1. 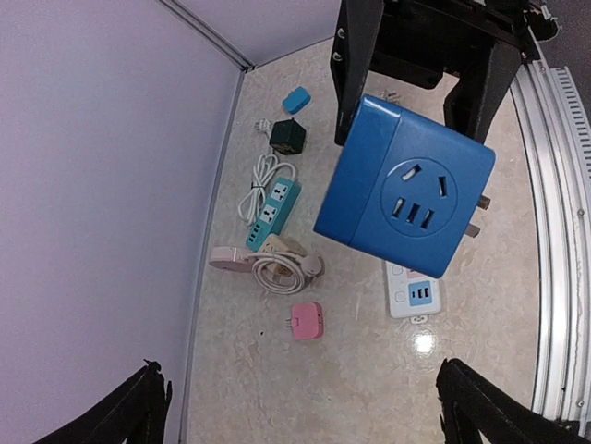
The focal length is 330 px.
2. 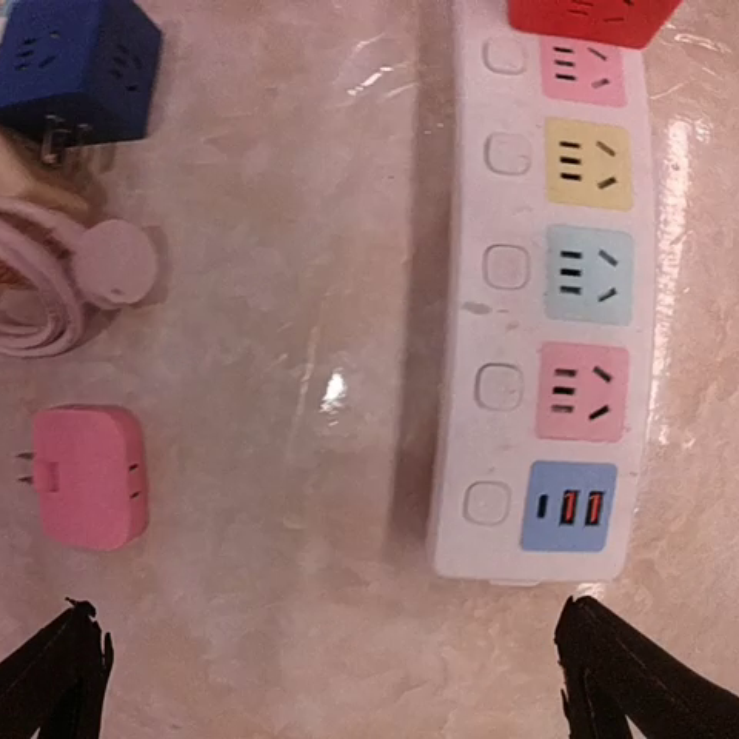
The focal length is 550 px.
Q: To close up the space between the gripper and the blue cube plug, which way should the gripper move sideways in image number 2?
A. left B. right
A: A.
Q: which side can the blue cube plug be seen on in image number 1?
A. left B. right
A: B.
